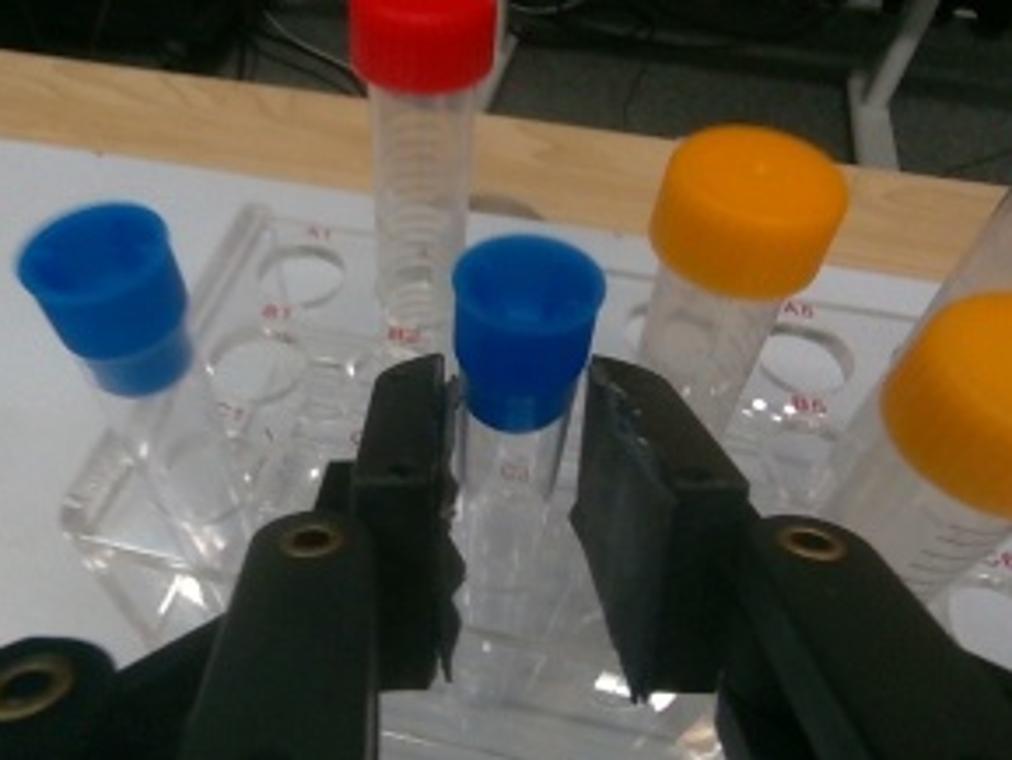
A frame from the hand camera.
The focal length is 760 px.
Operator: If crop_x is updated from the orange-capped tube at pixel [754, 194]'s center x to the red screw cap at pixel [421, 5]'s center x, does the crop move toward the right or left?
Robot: Left.
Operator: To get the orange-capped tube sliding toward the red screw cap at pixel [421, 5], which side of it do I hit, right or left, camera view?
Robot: Right.
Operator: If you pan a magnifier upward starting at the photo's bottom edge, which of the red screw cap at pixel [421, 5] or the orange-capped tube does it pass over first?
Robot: The orange-capped tube.
